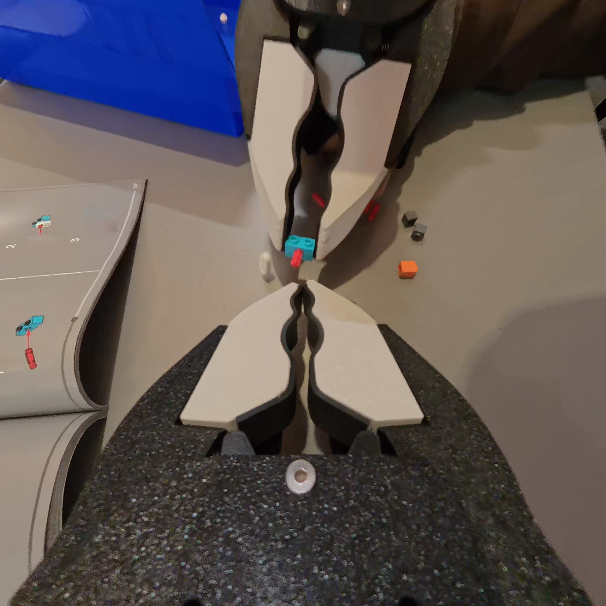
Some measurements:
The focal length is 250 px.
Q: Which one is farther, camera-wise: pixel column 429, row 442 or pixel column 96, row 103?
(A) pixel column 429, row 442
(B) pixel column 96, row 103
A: B
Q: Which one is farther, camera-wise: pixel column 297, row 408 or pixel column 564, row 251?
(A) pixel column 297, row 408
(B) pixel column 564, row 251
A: B
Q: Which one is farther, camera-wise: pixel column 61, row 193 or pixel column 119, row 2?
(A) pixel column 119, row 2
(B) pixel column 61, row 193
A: B
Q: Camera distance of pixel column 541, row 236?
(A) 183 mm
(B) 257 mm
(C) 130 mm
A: A
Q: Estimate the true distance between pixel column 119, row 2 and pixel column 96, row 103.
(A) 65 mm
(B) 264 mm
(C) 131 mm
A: C
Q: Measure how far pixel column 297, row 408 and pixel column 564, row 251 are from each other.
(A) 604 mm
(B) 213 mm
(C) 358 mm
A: B
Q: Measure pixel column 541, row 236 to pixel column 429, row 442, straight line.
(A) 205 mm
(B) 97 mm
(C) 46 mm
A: A
